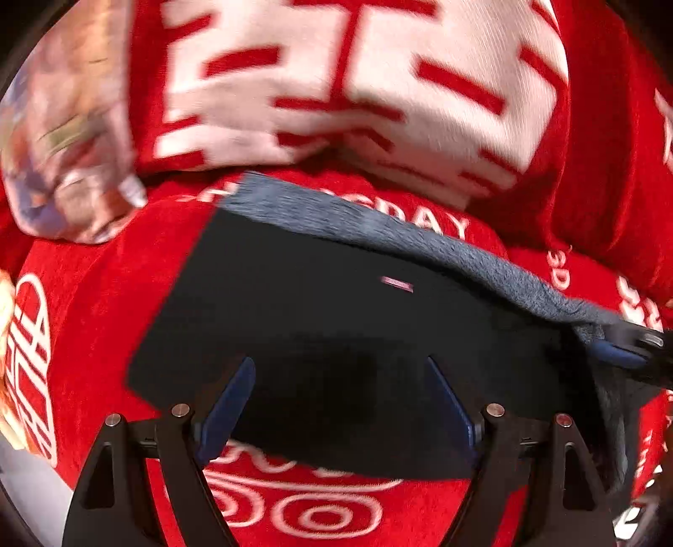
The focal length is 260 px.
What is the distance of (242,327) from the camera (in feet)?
0.56

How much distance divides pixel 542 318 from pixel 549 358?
0.141 ft

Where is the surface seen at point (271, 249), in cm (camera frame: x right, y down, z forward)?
(-5.2, -2.8, 19.9)

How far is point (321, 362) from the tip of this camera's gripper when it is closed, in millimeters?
42

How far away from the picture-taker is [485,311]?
0.677ft

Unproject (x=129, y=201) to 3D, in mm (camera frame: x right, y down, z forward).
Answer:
(-220, -89, 200)

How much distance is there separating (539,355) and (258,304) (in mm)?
262

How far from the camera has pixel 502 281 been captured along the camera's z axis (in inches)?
7.91

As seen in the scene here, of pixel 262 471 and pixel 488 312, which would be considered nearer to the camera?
pixel 262 471

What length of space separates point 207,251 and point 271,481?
6.94 inches

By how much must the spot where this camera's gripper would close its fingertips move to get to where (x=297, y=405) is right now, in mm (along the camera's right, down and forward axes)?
(-25, 42, 22)

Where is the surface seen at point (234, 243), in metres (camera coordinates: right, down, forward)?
(-0.082, -0.034, 0.197)

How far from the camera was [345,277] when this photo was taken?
0.20 m

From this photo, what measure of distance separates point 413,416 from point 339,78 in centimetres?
24.7

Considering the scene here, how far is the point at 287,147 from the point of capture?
21.0 cm

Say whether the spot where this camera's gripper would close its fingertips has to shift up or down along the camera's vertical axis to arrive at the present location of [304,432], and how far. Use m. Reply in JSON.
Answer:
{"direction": "down", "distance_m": 0.058}

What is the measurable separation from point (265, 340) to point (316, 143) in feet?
0.57

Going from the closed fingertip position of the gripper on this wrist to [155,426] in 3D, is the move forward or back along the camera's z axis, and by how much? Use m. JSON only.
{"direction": "back", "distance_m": 0.069}

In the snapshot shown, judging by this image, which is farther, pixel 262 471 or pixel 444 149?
pixel 444 149

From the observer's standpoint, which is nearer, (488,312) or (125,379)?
(125,379)

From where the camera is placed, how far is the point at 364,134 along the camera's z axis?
0.643 feet

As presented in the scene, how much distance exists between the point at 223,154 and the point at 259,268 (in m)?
0.12

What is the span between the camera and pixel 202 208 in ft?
0.68

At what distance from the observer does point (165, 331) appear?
159 mm

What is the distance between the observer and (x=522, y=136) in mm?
147
